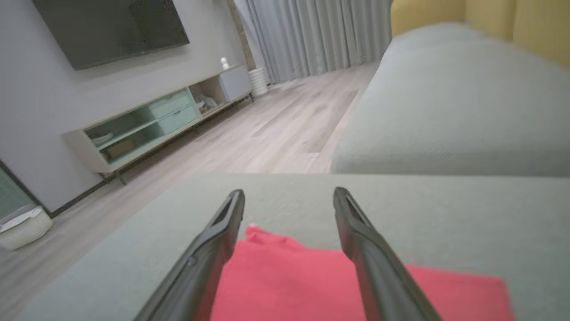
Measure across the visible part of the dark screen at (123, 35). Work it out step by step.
Physical span: about 116.6 cm
Edges: (52, 35), (186, 35)
Span in the image = 186 - 52 = 134 px
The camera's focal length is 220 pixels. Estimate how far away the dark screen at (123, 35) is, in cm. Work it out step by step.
Distance from the camera = focal length * physical span / span in the image = 220 * 116.6 / 134 = 191.4 cm
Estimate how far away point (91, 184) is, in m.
1.766
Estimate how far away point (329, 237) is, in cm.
24.3
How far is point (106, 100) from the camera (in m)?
1.829
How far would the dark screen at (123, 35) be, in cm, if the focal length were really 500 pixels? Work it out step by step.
Distance from the camera = focal length * physical span / span in the image = 500 * 116.6 / 134 = 435.1 cm
